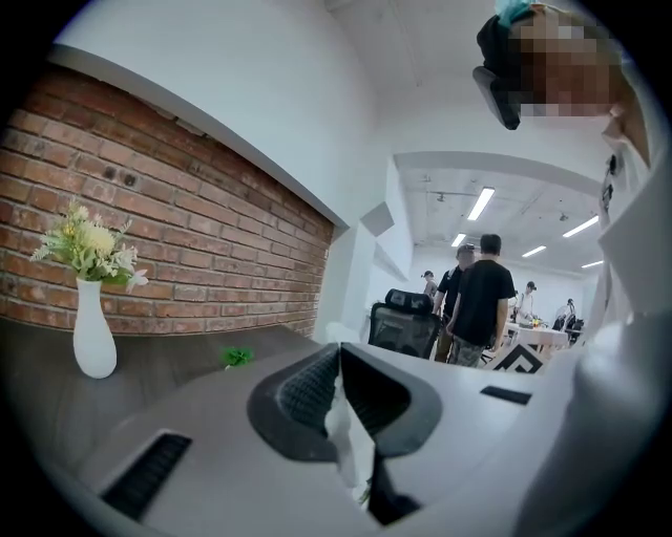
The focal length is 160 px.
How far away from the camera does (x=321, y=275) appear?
109.6 centimetres

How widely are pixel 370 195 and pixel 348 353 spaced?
1.10 meters

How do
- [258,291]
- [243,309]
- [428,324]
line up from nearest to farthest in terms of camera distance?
[243,309], [258,291], [428,324]

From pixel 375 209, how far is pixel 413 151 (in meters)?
0.62

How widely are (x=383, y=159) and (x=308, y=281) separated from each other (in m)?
1.04

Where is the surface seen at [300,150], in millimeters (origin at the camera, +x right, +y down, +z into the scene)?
(-156, -515, 582)

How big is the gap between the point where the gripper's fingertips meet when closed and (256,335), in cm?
64.0

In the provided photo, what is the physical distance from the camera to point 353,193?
104.2 cm

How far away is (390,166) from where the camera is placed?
1.03 metres

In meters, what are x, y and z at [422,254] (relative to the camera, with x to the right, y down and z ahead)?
(2.923, -0.507, 4.998)

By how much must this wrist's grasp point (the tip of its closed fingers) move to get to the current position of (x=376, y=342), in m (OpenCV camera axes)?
(0.278, 0.479, 0.957)

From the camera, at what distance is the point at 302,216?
0.85 meters

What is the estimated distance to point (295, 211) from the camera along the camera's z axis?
0.80 meters

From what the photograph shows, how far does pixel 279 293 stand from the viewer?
78.7 centimetres

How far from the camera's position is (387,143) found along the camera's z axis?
1.09m

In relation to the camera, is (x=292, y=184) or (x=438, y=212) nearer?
(x=292, y=184)

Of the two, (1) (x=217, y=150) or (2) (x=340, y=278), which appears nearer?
(1) (x=217, y=150)

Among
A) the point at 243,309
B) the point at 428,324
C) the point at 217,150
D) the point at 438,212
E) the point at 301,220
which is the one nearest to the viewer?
the point at 217,150

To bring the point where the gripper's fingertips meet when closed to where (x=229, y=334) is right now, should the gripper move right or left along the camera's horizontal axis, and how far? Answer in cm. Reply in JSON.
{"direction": "left", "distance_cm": 43.0}

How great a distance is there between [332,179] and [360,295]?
0.85 metres

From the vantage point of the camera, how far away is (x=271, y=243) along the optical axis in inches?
27.67

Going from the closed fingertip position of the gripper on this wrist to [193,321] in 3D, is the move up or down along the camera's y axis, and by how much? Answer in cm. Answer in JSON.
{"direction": "down", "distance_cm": 13.3}

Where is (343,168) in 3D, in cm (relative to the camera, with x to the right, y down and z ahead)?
(4.4, -63.5, 89.4)

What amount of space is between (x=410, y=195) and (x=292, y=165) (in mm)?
3259

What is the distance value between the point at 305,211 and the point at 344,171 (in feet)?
1.24

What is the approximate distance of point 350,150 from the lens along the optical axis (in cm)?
92.3

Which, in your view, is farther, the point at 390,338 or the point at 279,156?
the point at 390,338
